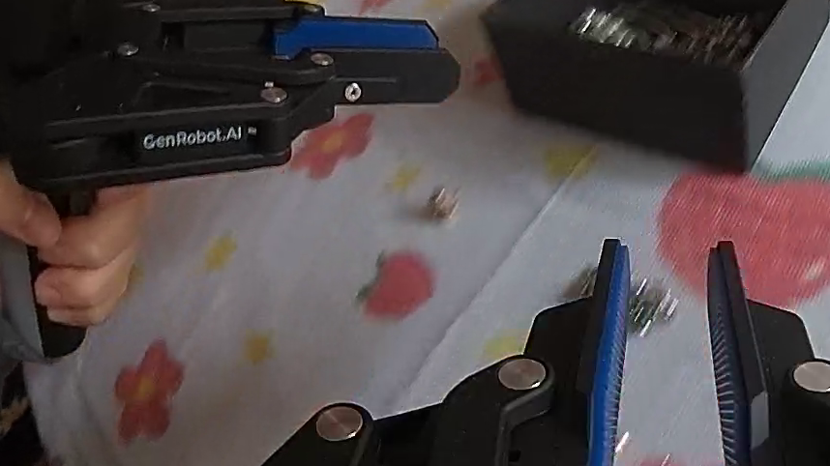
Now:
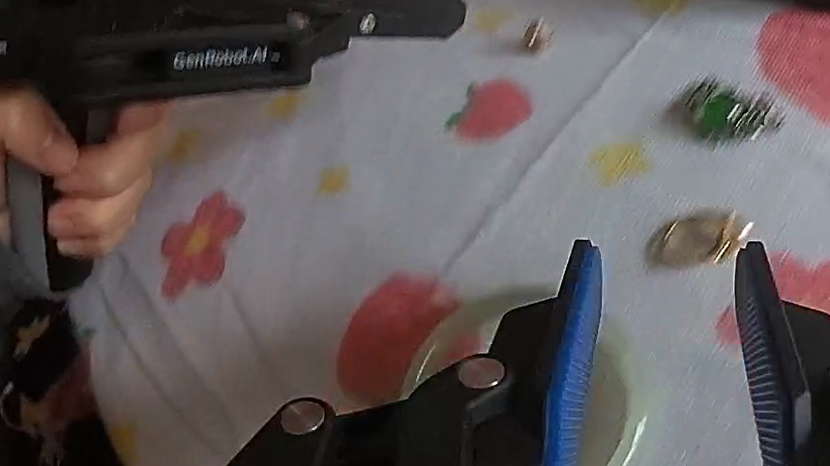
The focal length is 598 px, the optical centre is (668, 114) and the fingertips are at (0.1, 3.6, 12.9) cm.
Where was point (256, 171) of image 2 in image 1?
[193, 324]
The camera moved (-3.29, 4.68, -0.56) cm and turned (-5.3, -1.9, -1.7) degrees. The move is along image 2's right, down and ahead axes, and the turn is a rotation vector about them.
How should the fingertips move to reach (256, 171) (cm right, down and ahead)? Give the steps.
In image 1: (193, 324)
Lens distortion: too large to triangulate
Estimated depth ≈ 21.9 cm
Right of the camera ≈ -18.4 cm
Down from the camera ≈ 2.6 cm
Offset = (right, down, depth) − fingertips = (-18.4, 2.6, 21.9) − (0.1, 3.6, 12.9) = (-18.5, -1.0, 9.0) cm
Between the fingers? no
